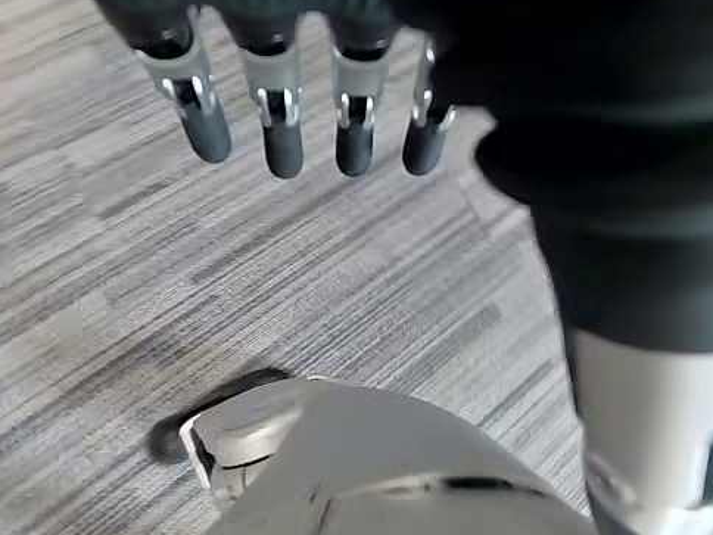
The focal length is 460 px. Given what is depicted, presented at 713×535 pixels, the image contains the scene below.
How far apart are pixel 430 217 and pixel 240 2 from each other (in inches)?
25.39

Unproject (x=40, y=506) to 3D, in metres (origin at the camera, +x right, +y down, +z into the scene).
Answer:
(-0.357, 0.269, 0.479)

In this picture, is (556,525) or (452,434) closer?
(556,525)

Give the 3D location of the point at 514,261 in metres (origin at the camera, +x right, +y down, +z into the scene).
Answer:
(0.246, -0.007, 0.741)

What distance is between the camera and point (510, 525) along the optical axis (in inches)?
5.47

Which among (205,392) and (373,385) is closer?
(205,392)

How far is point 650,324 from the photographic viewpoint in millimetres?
69

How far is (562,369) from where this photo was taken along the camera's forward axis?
2.402 ft

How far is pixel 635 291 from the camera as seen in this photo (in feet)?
0.22

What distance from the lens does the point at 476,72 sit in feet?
0.22

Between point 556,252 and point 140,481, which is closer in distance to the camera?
point 556,252

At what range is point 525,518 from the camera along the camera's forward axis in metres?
0.14

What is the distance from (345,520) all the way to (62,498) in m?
0.50

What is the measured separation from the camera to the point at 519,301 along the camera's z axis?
0.73 m

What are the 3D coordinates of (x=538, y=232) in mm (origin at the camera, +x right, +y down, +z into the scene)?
(29, -5, 76)

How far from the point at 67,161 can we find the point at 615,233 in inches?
25.16

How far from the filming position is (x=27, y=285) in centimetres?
51.7

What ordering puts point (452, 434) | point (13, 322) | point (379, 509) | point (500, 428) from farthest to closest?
point (500, 428) > point (13, 322) > point (452, 434) > point (379, 509)

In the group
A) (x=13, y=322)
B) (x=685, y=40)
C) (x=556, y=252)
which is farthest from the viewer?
(x=13, y=322)

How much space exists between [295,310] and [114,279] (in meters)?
0.23

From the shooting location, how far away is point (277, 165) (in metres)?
0.18

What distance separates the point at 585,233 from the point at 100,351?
22.80 inches

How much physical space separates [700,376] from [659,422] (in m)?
0.01
